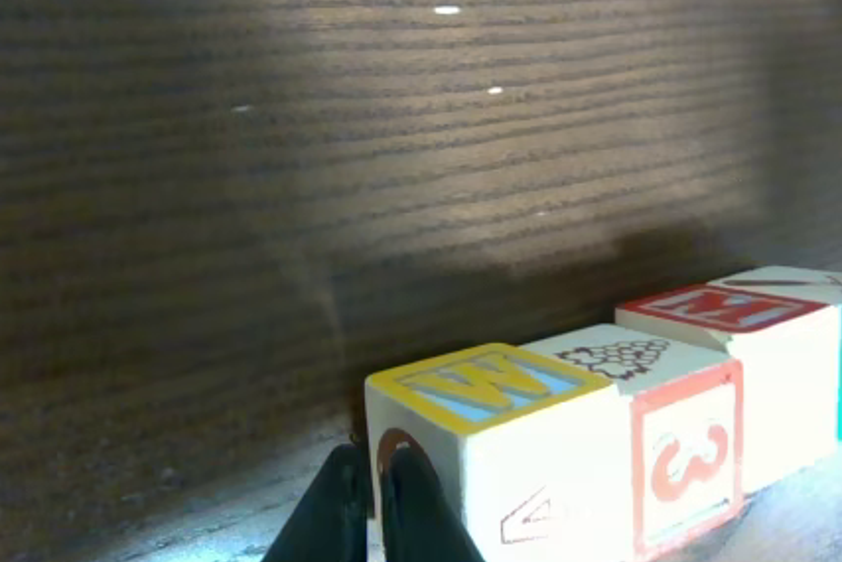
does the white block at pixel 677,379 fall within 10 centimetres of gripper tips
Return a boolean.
True
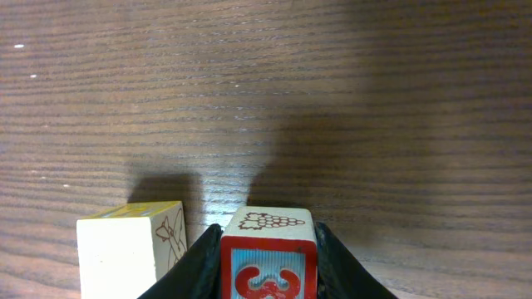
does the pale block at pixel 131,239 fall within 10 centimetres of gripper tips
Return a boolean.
True
